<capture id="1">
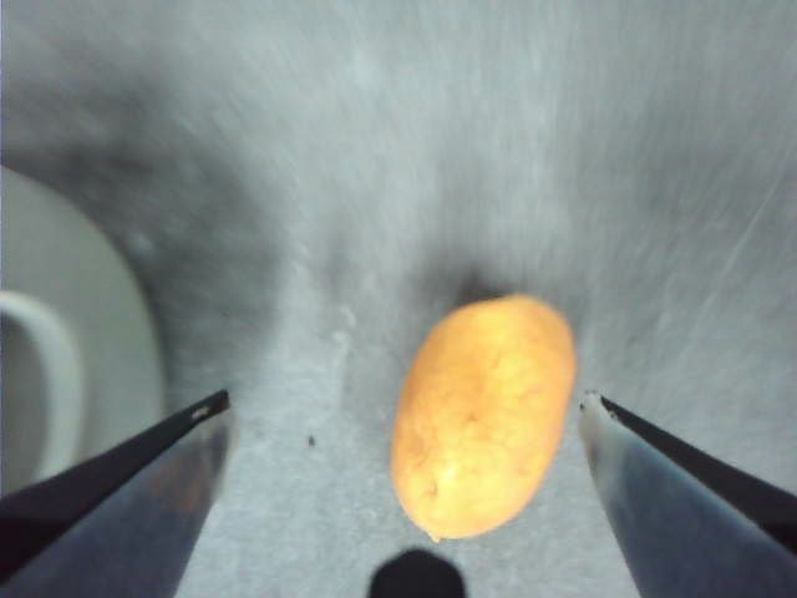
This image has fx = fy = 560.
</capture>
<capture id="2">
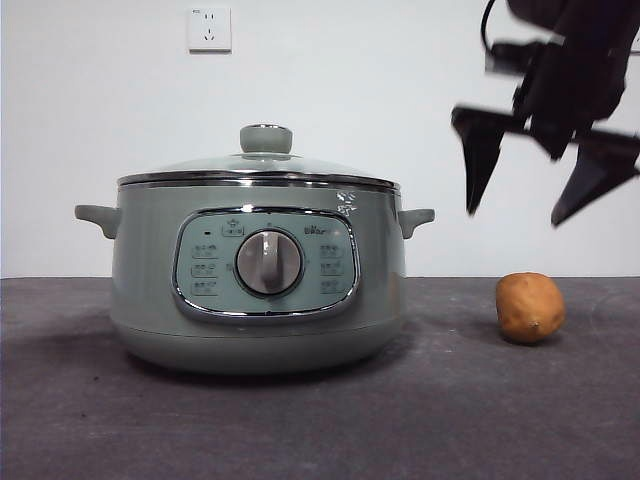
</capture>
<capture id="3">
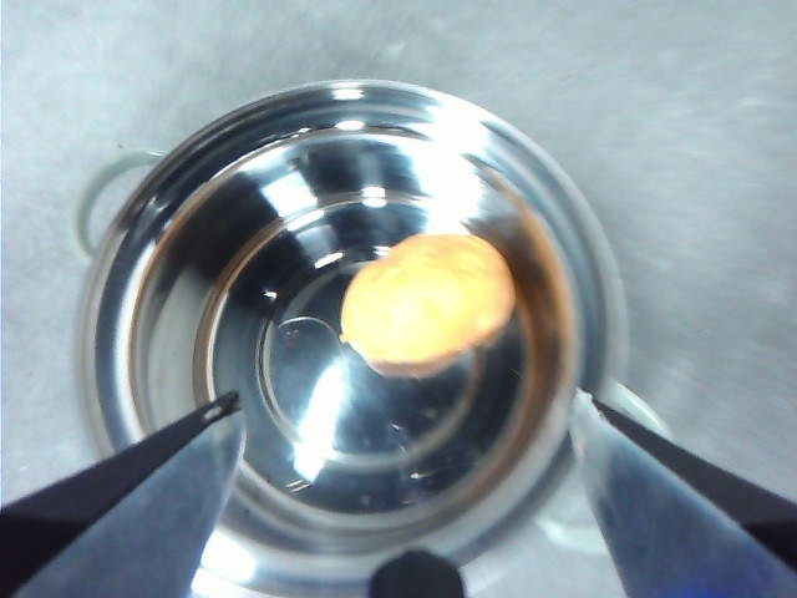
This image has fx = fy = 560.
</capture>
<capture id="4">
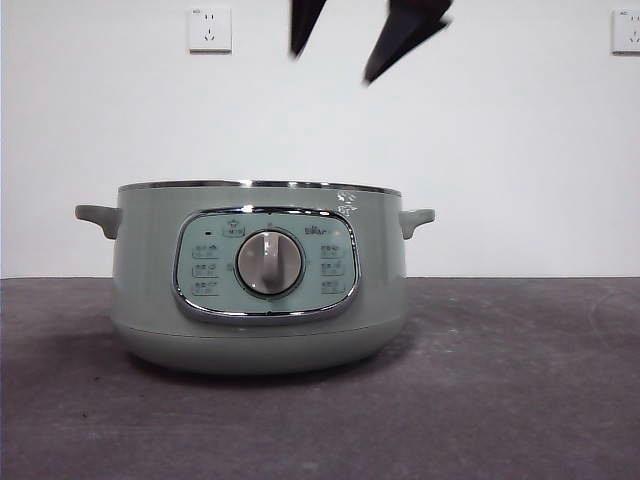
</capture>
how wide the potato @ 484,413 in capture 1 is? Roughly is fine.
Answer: Approx. 0.06 meters.
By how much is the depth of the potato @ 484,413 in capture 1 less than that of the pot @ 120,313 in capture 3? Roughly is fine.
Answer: 0.07 meters.
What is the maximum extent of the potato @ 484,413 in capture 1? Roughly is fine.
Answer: Approx. 0.09 meters.
